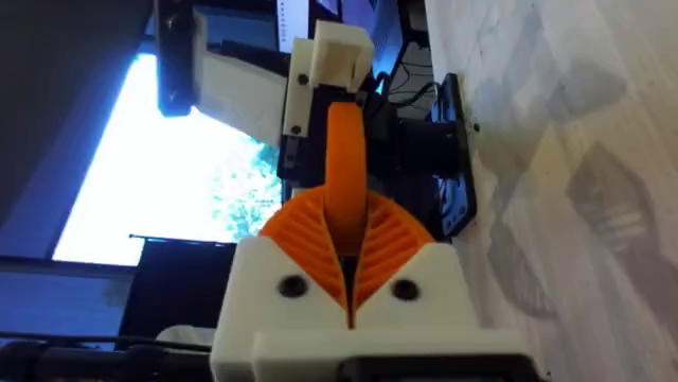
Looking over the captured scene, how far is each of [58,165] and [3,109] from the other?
0.613 meters

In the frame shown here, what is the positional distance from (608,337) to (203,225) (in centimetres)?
273.3

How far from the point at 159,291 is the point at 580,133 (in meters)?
2.058

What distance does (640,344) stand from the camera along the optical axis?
0.192 metres

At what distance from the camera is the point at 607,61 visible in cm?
23.3

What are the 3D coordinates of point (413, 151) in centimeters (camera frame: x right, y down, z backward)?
(7.8, -3.8, -43.4)

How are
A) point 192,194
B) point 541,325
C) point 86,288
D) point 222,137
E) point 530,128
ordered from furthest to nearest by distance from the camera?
point 222,137 > point 192,194 > point 86,288 > point 530,128 > point 541,325

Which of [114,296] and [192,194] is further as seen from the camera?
[192,194]

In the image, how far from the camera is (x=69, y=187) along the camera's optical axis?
2.603 meters

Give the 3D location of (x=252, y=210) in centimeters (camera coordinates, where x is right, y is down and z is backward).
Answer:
(-65.7, 18.7, -280.3)

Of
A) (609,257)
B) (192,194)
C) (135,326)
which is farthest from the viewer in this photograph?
(192,194)

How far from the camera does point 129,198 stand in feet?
8.797

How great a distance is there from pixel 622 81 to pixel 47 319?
288.4 centimetres

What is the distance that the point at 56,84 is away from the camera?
9.562 feet

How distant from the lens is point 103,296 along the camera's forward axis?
92.33 inches

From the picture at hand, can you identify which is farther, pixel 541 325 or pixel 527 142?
pixel 527 142

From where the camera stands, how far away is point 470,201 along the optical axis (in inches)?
15.61

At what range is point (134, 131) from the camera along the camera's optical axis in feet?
9.544

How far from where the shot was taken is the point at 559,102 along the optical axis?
0.903 feet

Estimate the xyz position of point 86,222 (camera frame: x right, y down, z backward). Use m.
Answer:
(-1.700, 0.248, -2.558)

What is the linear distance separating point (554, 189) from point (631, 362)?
116 millimetres

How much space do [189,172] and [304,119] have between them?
109.77 inches

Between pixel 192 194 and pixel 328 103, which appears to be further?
pixel 192 194
